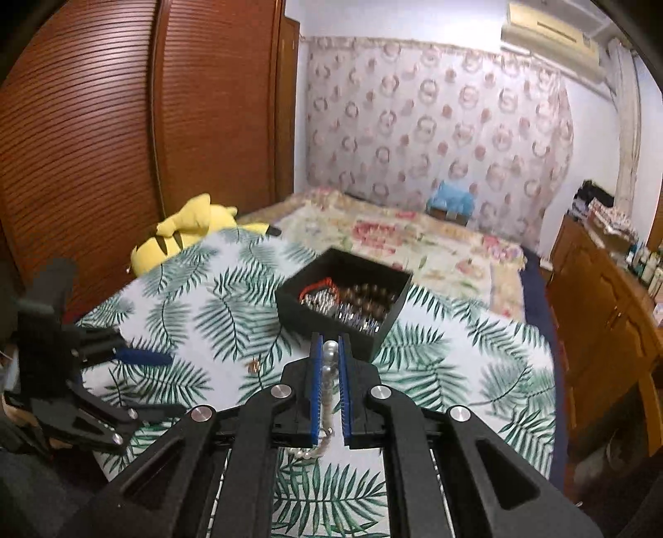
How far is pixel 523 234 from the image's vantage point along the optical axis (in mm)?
1606

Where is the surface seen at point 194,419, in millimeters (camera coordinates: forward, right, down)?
(61, -41, 42)

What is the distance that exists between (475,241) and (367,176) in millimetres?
1234

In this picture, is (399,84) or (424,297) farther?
(399,84)

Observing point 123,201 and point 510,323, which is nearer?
point 510,323

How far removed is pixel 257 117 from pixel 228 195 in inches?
17.91

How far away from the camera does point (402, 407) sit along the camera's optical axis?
0.071 meters

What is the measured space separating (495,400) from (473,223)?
197.7 centimetres

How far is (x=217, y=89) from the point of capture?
2.704 feet

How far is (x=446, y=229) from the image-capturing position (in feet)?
4.184

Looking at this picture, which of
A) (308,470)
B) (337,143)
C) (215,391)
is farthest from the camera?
(337,143)

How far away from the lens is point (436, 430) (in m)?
0.064

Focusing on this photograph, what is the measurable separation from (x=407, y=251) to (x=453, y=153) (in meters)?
1.221

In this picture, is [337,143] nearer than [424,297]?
No

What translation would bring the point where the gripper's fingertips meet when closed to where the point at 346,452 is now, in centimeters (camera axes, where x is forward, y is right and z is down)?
(6.6, 1.4, 12.2)

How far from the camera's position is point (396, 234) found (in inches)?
47.69

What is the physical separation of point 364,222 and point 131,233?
1113mm

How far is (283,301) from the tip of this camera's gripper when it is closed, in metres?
0.170

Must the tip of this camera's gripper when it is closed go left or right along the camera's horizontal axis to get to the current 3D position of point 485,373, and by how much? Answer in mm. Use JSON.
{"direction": "right", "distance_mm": 190}

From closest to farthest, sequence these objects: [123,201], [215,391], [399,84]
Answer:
[215,391] → [123,201] → [399,84]

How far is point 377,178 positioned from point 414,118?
630 mm

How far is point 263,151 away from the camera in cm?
126.2

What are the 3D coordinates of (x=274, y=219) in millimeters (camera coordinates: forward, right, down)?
(1160, -259, -281)

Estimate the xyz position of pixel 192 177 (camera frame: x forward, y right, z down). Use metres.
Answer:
(0.937, -0.600, -0.445)

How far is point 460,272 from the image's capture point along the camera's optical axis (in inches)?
38.06

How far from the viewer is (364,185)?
2160 millimetres

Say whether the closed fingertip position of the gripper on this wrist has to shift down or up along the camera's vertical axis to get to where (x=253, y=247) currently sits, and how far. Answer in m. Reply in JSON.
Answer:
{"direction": "up", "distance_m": 0.099}
